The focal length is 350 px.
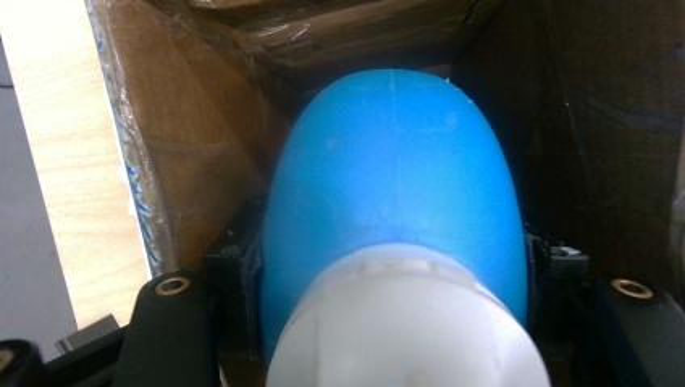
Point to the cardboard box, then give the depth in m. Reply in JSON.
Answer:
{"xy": [202, 128], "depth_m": 0.089}

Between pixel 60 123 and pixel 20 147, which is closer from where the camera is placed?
pixel 60 123

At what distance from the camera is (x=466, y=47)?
0.167m

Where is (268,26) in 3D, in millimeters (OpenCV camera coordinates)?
(-25, -56, 117)

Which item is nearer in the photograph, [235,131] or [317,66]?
[235,131]

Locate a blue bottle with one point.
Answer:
(396, 194)

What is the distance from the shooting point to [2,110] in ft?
3.156

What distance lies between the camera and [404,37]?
0.146 m

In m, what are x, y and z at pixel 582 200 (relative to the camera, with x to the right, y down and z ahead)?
(0.054, 0.002, 0.078)

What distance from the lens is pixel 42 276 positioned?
3.304 feet

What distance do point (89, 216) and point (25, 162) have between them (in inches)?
39.06

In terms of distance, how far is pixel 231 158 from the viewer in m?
0.100

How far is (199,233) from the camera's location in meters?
0.068

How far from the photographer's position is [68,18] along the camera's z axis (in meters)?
0.254

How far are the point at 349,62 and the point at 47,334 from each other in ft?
4.329

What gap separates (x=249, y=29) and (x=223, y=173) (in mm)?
53

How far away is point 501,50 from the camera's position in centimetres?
11.0

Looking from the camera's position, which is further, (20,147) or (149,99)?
(20,147)
